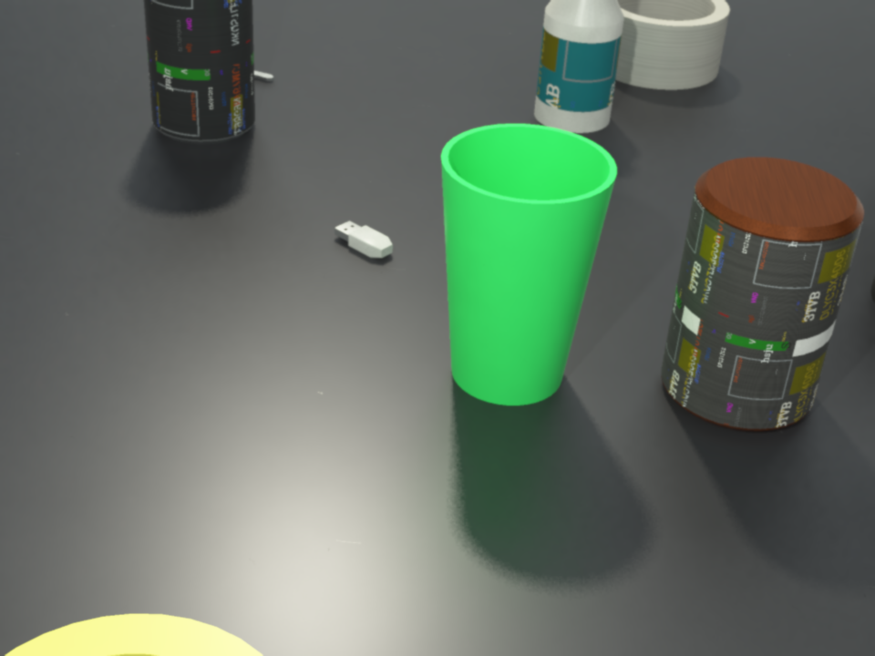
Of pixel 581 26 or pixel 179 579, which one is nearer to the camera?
pixel 179 579

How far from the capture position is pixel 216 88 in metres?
0.806

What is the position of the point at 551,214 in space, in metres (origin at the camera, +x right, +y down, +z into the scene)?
(0.048, -0.048, 0.550)

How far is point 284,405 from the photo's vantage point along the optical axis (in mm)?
609

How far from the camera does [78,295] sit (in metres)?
0.677

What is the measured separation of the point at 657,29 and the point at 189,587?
0.573m

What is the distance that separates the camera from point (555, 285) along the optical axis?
1.893ft

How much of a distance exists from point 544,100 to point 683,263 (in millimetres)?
302

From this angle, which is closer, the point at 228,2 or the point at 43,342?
the point at 43,342

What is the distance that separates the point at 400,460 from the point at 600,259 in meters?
0.214

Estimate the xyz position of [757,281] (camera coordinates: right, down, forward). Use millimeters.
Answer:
(138, -20, 564)

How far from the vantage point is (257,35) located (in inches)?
38.82

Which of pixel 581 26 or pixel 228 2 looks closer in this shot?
pixel 228 2

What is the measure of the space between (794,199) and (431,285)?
0.210m

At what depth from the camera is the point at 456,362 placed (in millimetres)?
624

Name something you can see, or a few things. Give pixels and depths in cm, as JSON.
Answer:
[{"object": "plug", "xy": [365, 240], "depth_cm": 72.3}, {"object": "can", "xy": [758, 292], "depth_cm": 56.7}]

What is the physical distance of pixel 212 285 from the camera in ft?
2.270

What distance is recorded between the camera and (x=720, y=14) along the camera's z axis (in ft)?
3.090
